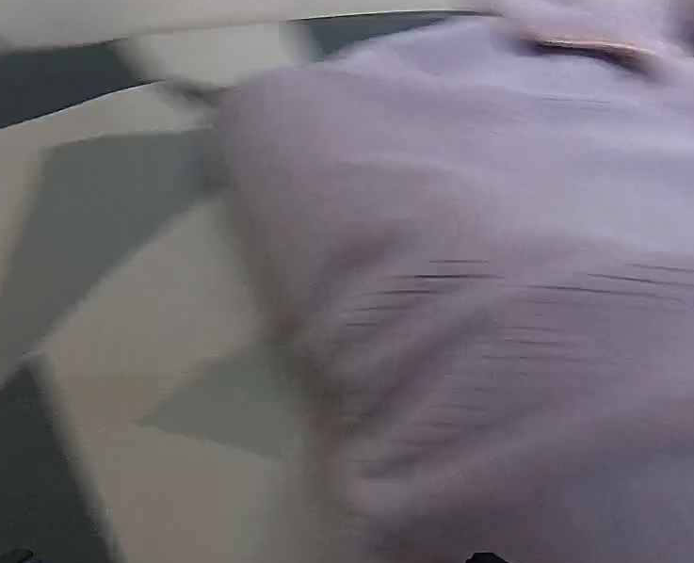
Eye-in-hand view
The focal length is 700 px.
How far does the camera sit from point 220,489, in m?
about 0.180 metres
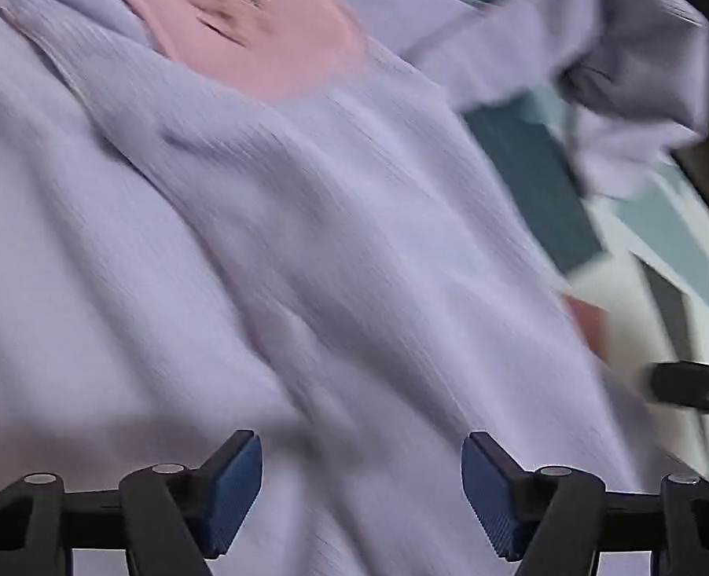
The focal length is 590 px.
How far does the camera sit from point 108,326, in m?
about 0.174 metres
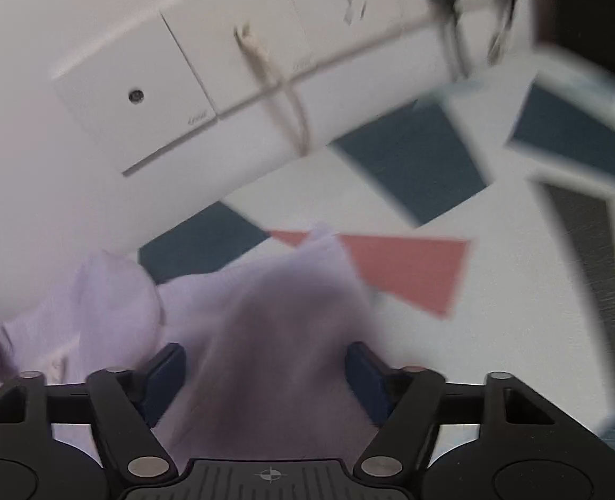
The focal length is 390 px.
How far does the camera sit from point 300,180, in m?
about 0.293 metres
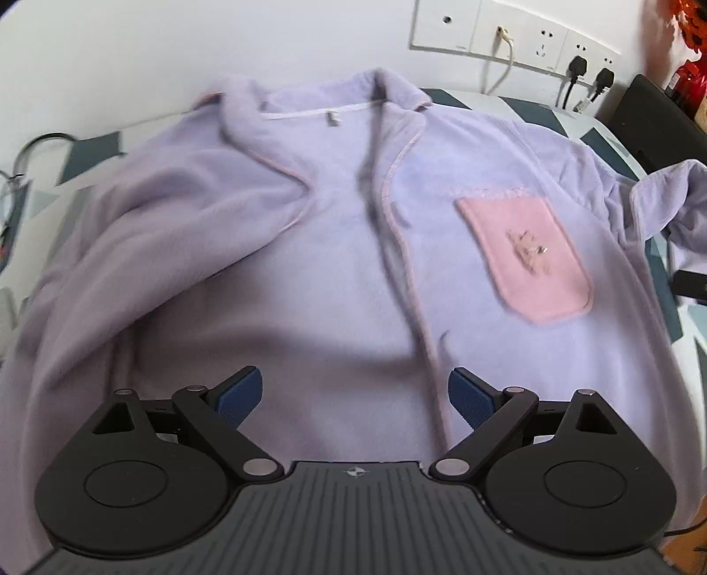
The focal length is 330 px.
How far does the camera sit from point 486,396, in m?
about 0.102 metres
